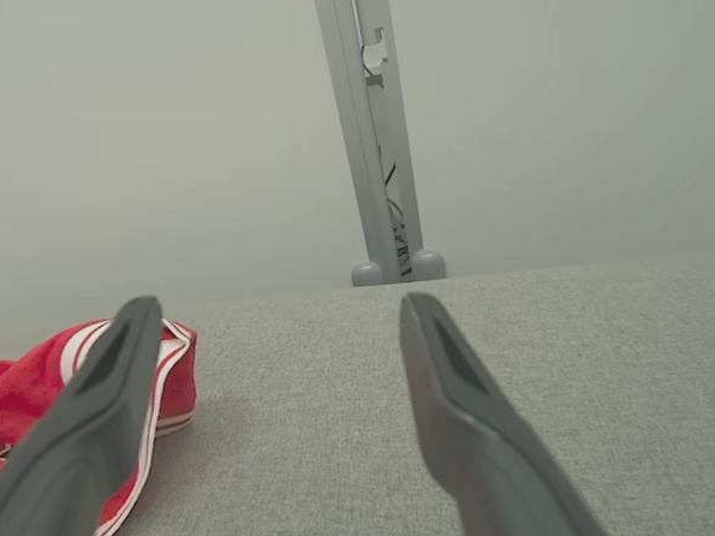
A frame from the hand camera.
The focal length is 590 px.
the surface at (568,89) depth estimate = 63 cm.
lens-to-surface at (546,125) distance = 65 cm.
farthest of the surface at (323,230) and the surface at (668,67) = The surface at (323,230).
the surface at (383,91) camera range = 64 cm.
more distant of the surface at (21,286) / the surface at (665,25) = The surface at (21,286).
